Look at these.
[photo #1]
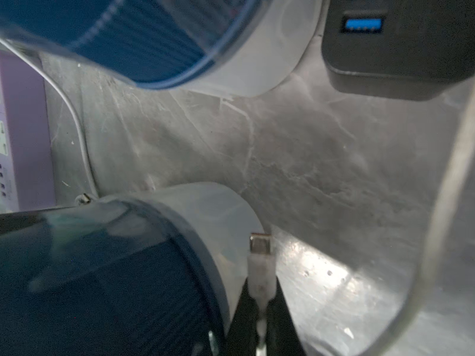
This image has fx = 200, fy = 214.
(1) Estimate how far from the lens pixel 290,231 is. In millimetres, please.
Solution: The z-distance from the camera to pixel 290,231 is 118 millimeters.
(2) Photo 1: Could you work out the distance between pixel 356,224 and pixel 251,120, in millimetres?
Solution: The direct distance between pixel 356,224 and pixel 251,120 works out to 79 millimeters.
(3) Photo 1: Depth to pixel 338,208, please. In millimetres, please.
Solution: Pixel 338,208 has a depth from the camera of 102 millimeters.
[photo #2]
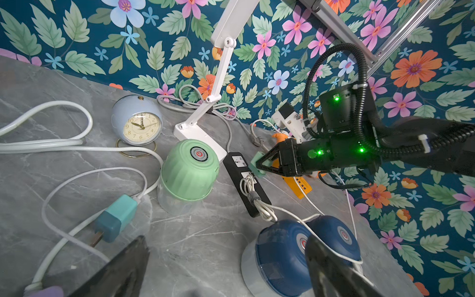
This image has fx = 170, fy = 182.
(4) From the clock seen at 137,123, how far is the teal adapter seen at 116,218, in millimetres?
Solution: Measured in 3D, the distance from the clock seen at 137,123 to the teal adapter seen at 116,218 is 157 millimeters.
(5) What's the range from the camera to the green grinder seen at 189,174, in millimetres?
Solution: The estimated depth of the green grinder seen at 189,174 from the camera is 235 millimeters.
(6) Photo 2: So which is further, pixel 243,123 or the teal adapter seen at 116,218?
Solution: Between pixel 243,123 and the teal adapter seen at 116,218, the more distant from the lens is pixel 243,123.
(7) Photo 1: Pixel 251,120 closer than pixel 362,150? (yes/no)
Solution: no
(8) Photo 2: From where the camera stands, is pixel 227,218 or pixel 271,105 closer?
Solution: Of pixel 227,218 and pixel 271,105, the lower depth value goes to pixel 227,218.
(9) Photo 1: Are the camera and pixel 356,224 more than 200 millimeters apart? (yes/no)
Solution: no
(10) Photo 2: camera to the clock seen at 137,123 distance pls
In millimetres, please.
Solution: The z-distance from the camera to the clock seen at 137,123 is 302 millimeters.
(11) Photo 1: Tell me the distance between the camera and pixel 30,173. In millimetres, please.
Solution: Looking through the camera, pixel 30,173 is about 244 millimeters away.
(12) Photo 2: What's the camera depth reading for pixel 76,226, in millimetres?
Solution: Pixel 76,226 appears at a camera distance of 217 millimeters.
